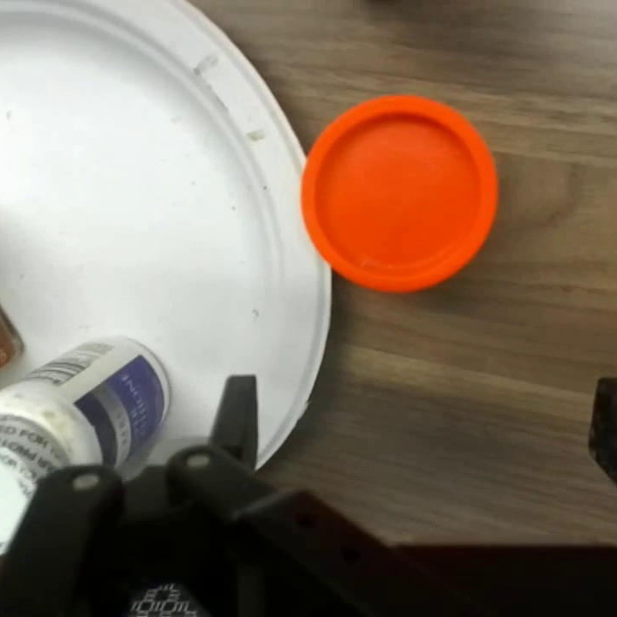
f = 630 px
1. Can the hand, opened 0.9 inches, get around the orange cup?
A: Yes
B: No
B
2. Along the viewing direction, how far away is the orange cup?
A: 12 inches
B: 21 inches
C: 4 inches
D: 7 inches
D
